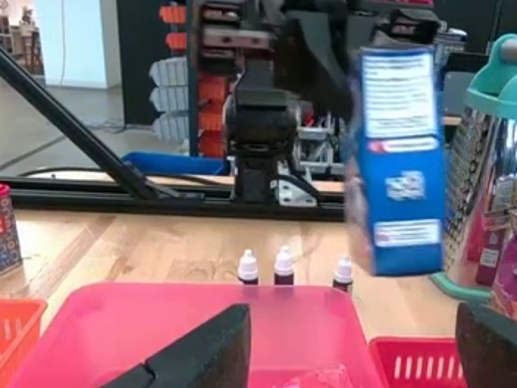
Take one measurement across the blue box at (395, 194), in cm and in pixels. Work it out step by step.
Physical size ~ 12.2 cm
Edge pixels: (395, 46), (395, 275)
Size in pixels = 275 - 46 = 229 px
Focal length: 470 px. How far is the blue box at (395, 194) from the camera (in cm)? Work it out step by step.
Distance = focal length * physical size / size in pixels = 470 * 12.2 / 229 = 25.0 cm
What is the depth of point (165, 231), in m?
0.569
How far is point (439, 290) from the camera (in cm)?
48.4
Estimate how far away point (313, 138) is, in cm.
215.3
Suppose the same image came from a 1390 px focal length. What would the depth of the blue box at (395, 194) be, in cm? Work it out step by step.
Distance = focal length * physical size / size in pixels = 1390 * 12.2 / 229 = 74.1 cm
